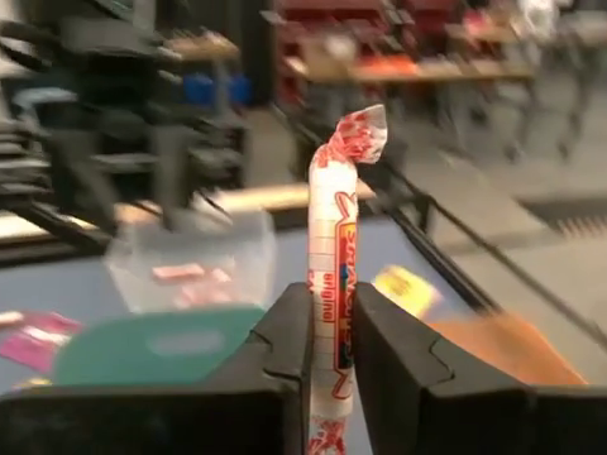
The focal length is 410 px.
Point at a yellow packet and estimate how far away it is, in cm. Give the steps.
Location: (400, 285)
Opposite edges: (382, 272), (430, 307)
Apparent size = √((430 − 382)² + (307 − 272)²) = 59 px
Physical size ≈ 8.0 cm
Depth = focal length × physical size ÷ apparent size = 410 × 8.0 ÷ 59 = 55.6 cm
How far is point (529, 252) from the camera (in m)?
2.173
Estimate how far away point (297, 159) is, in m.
2.621
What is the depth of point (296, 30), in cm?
362.5
